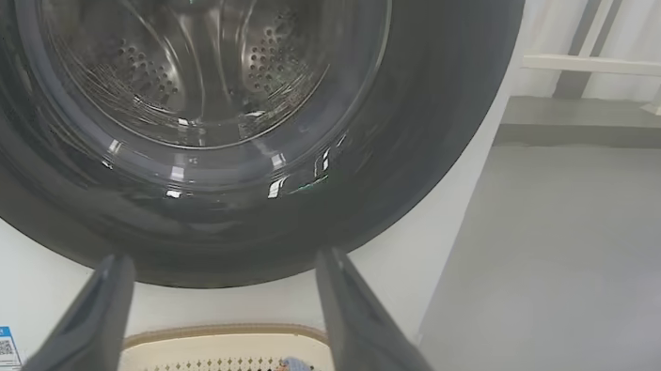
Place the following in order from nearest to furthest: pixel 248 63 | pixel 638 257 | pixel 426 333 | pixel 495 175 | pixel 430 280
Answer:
pixel 248 63
pixel 430 280
pixel 426 333
pixel 638 257
pixel 495 175

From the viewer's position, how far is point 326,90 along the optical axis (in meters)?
0.44

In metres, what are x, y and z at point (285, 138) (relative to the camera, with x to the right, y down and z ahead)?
(-0.045, -0.046, 0.463)

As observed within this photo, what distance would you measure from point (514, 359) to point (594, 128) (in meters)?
0.97

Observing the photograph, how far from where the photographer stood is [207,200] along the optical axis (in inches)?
17.39

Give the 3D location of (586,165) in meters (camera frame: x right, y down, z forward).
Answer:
(0.648, -0.051, 1.352)

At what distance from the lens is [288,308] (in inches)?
22.23

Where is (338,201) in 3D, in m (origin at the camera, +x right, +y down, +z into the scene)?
(0.006, 0.015, 0.450)

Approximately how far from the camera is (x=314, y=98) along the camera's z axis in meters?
0.45

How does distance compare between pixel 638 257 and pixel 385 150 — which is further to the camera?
pixel 638 257

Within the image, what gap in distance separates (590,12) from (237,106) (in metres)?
1.34

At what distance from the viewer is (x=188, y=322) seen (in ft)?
1.74

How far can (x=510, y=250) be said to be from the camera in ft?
3.20

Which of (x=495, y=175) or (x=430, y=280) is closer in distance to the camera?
(x=430, y=280)

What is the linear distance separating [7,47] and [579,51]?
154.8cm

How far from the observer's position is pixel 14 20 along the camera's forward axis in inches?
12.41

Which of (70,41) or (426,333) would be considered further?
(426,333)

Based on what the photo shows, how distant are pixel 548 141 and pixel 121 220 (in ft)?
4.42

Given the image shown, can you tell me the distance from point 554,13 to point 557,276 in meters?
0.82

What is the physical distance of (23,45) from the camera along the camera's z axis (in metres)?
0.33

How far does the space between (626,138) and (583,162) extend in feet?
0.73

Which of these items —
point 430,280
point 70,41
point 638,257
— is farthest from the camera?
point 638,257

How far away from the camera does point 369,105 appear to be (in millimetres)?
425
